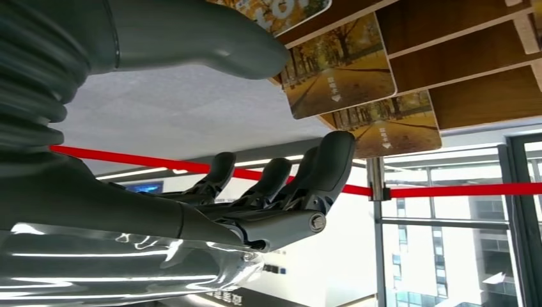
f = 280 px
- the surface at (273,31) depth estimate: 11cm
